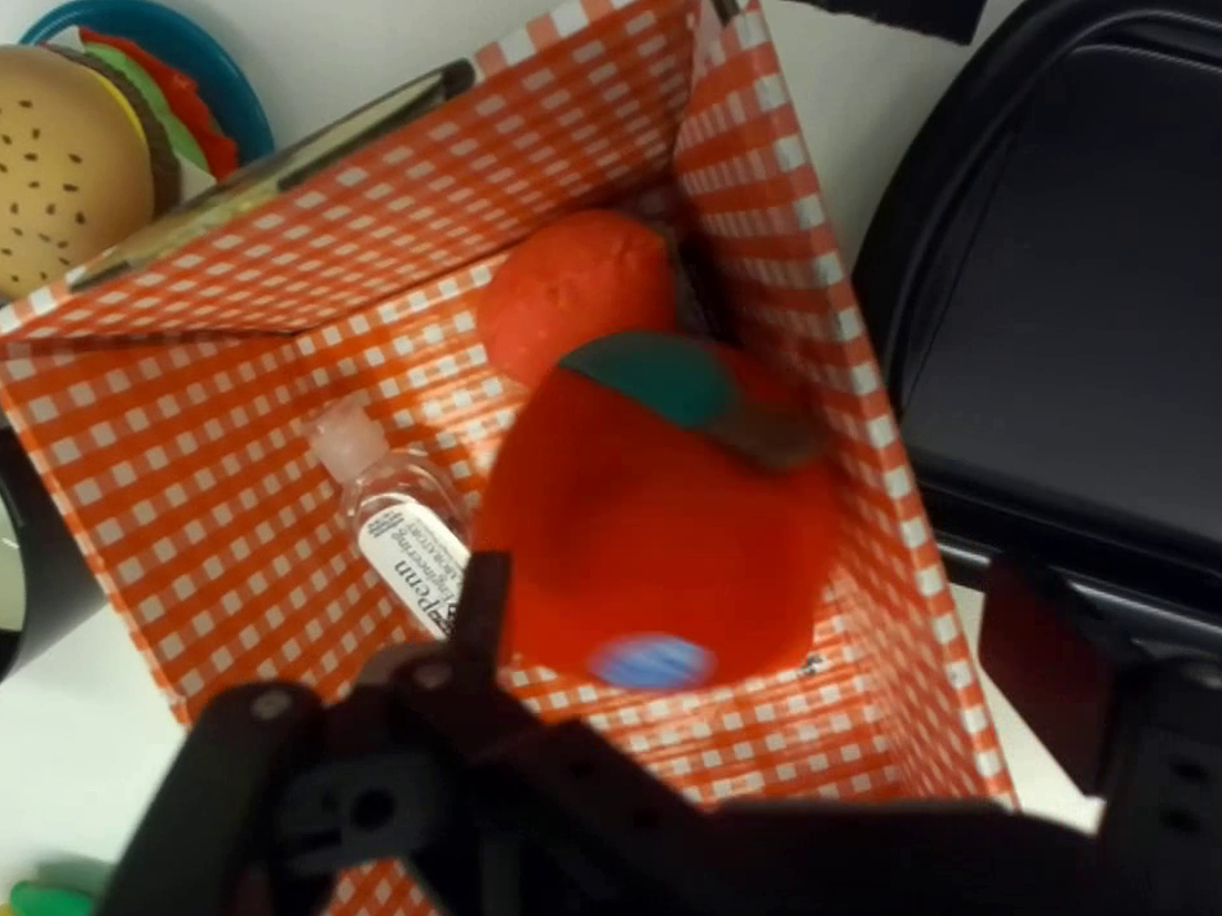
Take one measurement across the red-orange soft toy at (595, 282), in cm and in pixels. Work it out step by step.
Actual span ≈ 4.9 cm
Endpoints: (480, 329), (668, 253)
Span in pixels = √((668 - 480)² + (329 - 253)²) = 203 px
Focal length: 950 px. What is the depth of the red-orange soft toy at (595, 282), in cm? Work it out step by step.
Depth = focal length · actual span / span in pixels = 950 · 4.9 / 203 = 22.9 cm
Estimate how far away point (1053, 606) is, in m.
0.137
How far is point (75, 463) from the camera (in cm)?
22.6
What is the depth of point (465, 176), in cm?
21.3
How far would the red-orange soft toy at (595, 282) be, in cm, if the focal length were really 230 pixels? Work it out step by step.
Depth = focal length · actual span / span in pixels = 230 · 4.9 / 203 = 5.6 cm
